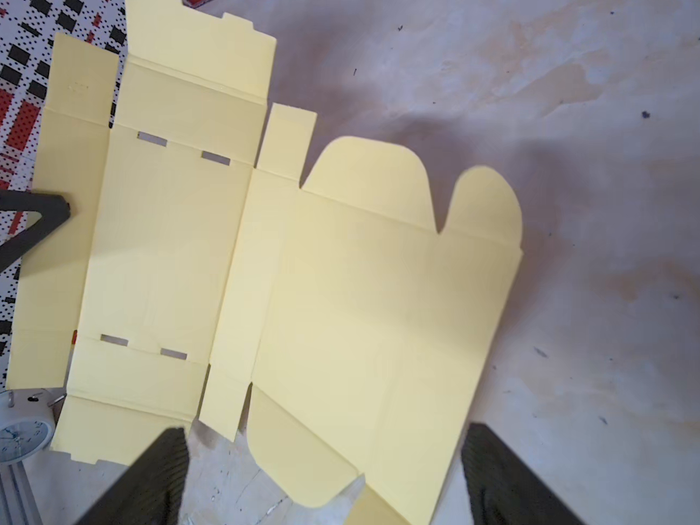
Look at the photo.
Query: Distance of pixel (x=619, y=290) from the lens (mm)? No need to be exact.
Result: About 179 millimeters.
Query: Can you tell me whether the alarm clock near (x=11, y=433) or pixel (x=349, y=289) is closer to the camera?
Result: Pixel (x=349, y=289).
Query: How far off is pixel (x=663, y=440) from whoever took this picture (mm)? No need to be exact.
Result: About 161 millimeters.
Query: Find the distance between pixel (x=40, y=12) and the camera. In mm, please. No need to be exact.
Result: About 484 millimeters.
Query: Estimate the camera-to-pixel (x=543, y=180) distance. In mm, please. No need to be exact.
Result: About 208 millimeters.
